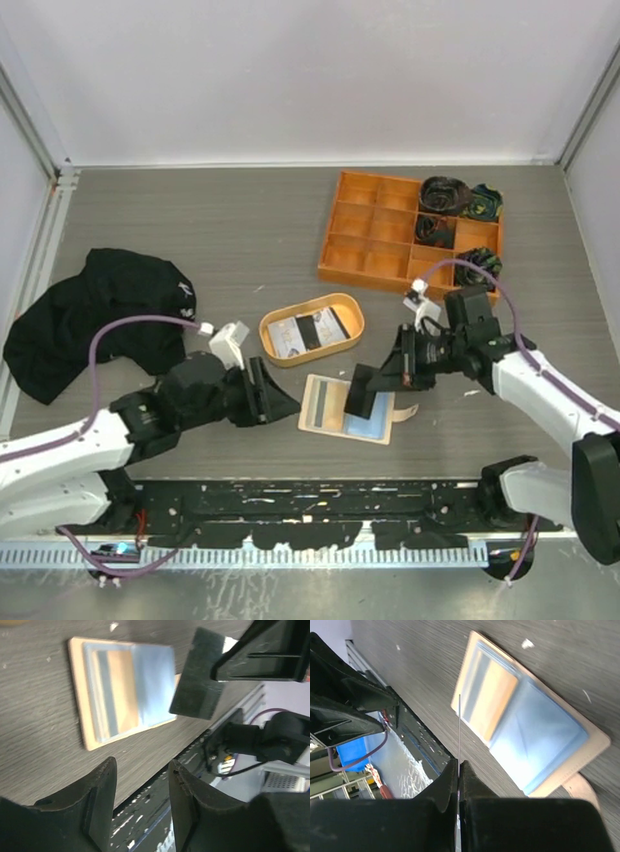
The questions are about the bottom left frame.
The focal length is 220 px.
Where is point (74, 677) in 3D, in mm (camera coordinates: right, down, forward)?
(-72, -53, 190)

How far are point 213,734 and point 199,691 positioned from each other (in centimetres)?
21.6

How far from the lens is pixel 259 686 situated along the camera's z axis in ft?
2.145

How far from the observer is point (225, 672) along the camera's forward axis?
8.48 inches

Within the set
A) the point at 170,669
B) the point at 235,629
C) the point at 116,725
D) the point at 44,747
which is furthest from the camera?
the point at 235,629

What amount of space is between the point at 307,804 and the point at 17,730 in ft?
0.603

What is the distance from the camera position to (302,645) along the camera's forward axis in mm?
205

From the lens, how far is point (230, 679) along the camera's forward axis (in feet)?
0.721

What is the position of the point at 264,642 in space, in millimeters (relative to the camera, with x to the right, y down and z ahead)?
(105, -89, 210)

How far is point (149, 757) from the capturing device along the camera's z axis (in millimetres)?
291

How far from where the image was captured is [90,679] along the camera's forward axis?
198 millimetres

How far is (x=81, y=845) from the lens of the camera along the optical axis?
6.7 centimetres

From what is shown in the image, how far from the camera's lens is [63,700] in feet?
0.622

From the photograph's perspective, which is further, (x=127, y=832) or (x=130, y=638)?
(x=127, y=832)

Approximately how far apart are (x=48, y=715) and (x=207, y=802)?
0.158 metres

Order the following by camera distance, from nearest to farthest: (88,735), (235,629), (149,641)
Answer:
(88,735), (149,641), (235,629)

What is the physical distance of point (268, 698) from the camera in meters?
0.692

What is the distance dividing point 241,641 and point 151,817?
0.802ft

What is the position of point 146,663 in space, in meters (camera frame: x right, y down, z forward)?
(-0.011, -0.087, 0.257)

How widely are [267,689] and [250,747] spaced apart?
0.352 meters

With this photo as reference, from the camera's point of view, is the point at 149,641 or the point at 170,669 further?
the point at 170,669

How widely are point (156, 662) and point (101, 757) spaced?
13.5 centimetres

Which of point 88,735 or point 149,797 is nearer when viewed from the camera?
point 88,735
